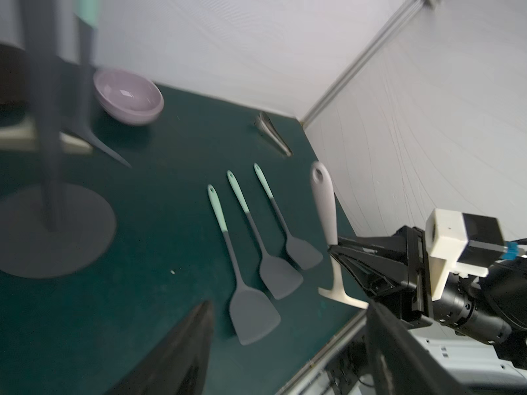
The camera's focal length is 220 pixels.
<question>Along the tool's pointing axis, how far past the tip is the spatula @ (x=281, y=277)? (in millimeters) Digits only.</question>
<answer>301</answer>
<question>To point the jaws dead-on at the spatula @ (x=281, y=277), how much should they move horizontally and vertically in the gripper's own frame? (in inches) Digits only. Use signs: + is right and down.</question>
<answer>[-0.7, 11.9]</answer>
